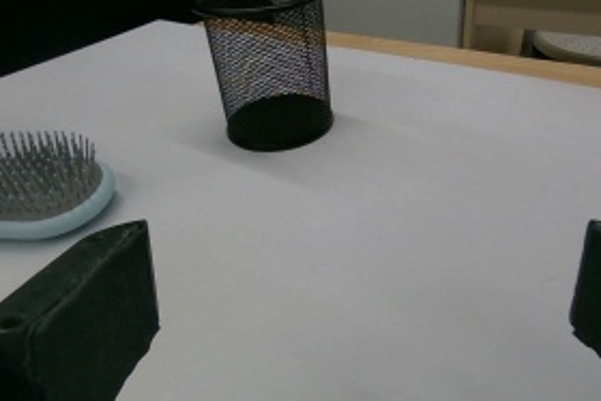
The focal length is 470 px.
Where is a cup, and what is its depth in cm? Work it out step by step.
Position in the image: (273, 61)
Edges: (213, 66), (327, 62)
Size in pixels = √((327 - 213)² + (66 - 62)²) = 114 px
True size ≈ 7.6 cm
Distance = focal length × true size / size in pixels = 470 × 7.6 / 114 = 31.3 cm
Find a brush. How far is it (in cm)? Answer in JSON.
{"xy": [11, 194], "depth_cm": 27.4}
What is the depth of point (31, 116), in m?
0.427
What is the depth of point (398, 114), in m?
0.357
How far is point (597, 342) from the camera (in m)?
0.089
